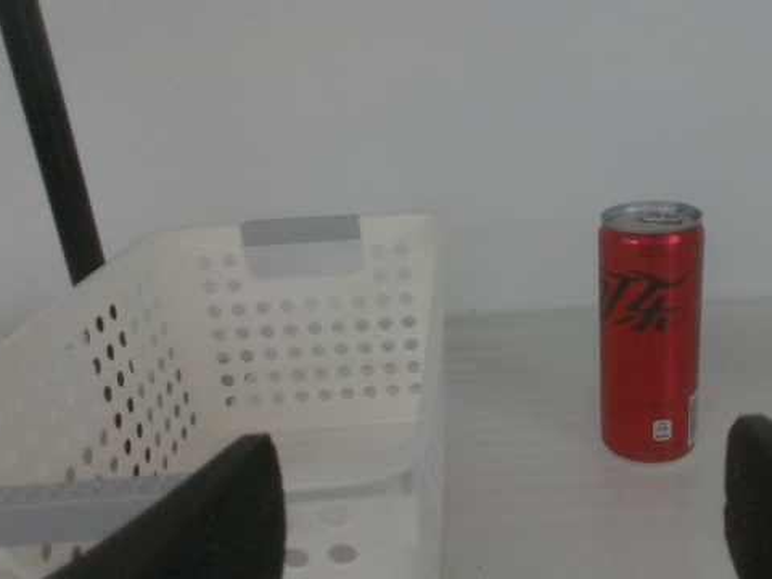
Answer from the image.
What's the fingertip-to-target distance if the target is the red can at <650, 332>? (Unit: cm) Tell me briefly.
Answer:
From the fingertips, the distance to the red can at <650, 332> comes to 28.3cm.
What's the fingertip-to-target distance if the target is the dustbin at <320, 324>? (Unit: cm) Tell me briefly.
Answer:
From the fingertips, the distance to the dustbin at <320, 324> comes to 36.4cm.
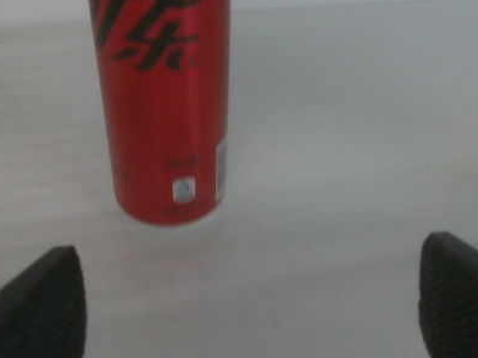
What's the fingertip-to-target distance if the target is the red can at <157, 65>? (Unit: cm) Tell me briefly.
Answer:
From the fingertips, the distance to the red can at <157, 65> comes to 11.6cm.
